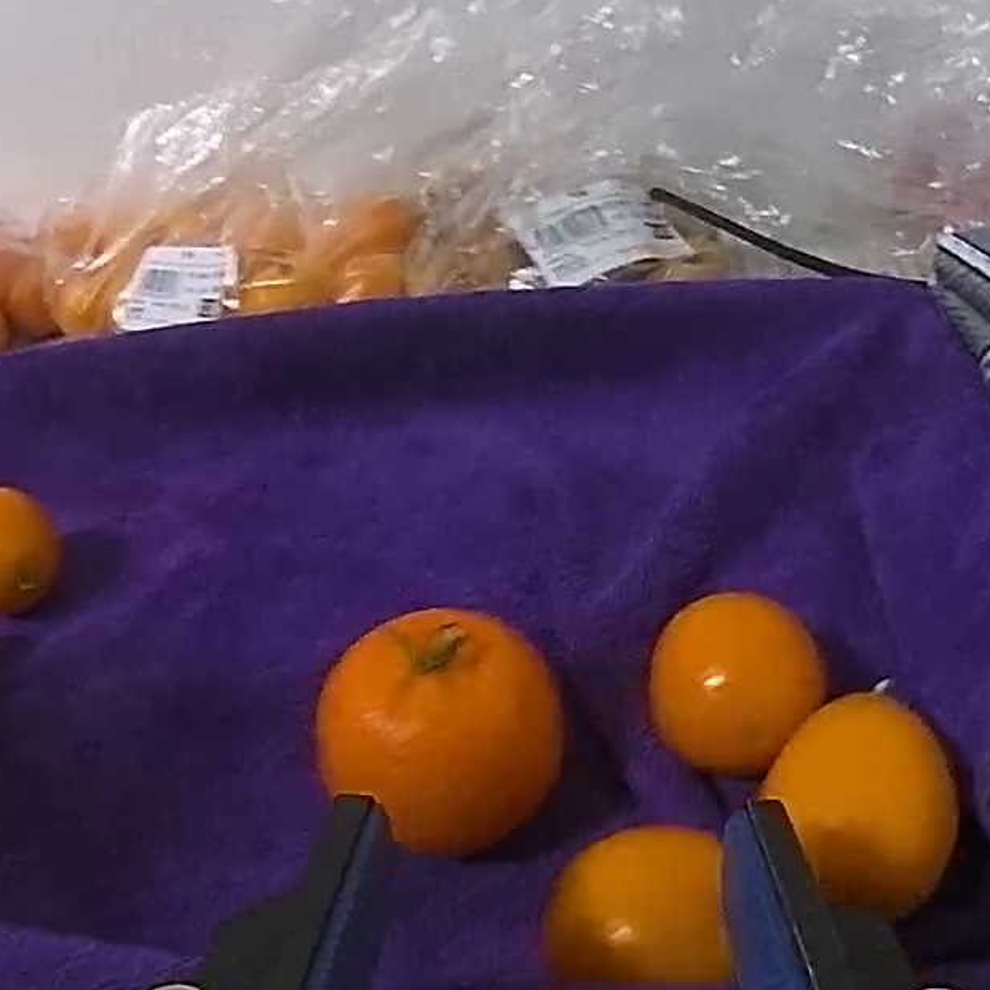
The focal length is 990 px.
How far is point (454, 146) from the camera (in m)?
0.343
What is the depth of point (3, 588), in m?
0.224
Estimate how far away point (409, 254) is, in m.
0.335
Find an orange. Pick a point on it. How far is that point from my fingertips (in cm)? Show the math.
Where the fingertips would meet: at (564, 845), depth ≈ 12.9 cm
Orange: at (436, 716), depth ≈ 15.3 cm
Ahead = object depth − fingertip depth = 15.3 − 12.9 = 2.4 cm
Right of the fingertips ≈ -2.0 cm
Down from the fingertips ≈ -1.4 cm
Straight-line distance = √(ahead² + right² + down²) = √(2.4² + (-2.0)² + (-1.4)²) = 3.4 cm
